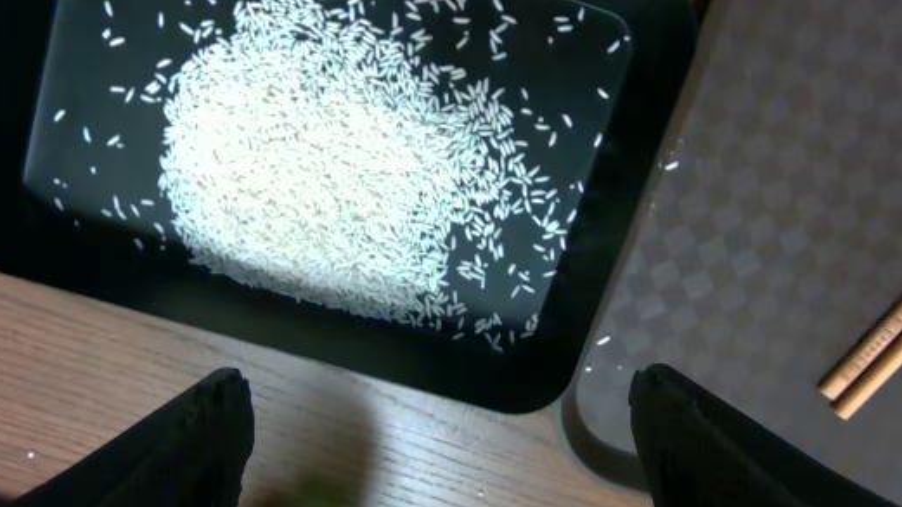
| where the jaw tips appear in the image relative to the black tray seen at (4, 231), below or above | Below |
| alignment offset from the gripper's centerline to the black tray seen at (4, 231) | Left: 0.189 metres, then down: 0.048 metres |
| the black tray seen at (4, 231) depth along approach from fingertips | 0.141 metres |
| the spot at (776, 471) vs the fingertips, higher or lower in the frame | Lower |
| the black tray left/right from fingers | Left: 0.189 metres |
